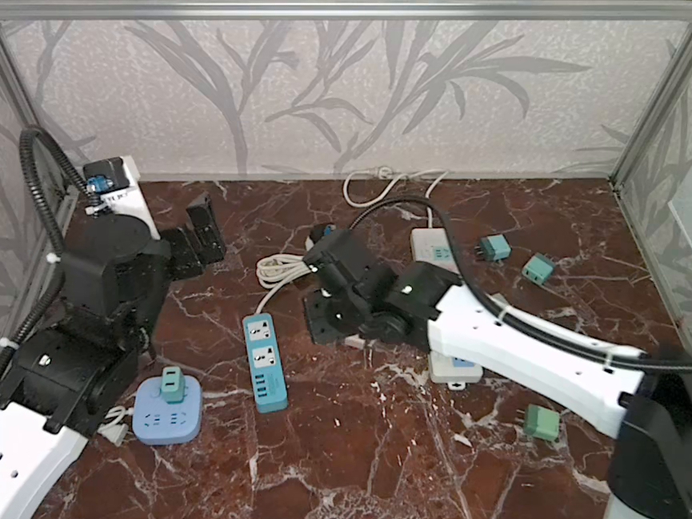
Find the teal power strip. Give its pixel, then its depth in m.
(271, 396), 0.911 m
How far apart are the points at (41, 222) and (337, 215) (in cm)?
78.4
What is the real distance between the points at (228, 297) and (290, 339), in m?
0.142
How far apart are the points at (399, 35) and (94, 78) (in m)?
0.567
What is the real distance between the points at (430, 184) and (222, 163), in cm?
44.4
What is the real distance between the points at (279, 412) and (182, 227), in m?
0.450
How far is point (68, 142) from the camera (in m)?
1.206
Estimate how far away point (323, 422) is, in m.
0.911
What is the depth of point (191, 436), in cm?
87.8
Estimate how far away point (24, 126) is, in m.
1.125
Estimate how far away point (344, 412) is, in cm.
92.7
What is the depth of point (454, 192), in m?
1.233
